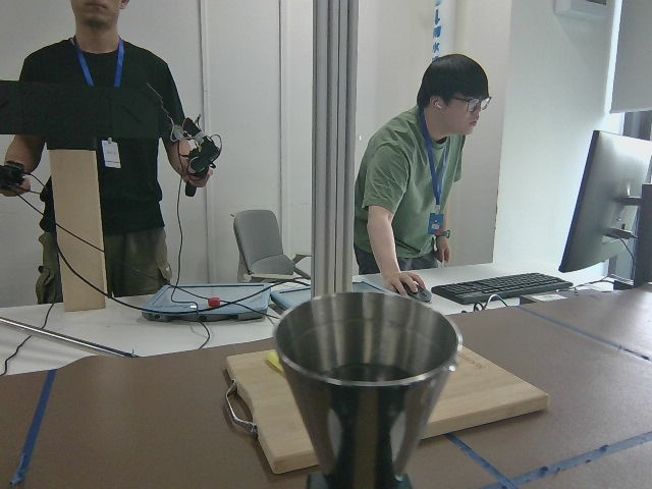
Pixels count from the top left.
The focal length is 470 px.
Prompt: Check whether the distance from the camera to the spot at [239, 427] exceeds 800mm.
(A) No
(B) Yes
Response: A

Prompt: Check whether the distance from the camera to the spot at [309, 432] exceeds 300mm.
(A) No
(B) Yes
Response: A

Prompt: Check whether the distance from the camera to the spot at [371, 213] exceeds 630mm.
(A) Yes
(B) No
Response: A

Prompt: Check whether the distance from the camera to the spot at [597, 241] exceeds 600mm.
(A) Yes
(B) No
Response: A

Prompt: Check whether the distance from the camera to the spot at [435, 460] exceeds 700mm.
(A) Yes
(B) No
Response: B

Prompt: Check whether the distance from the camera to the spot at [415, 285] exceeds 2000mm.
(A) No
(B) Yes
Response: A

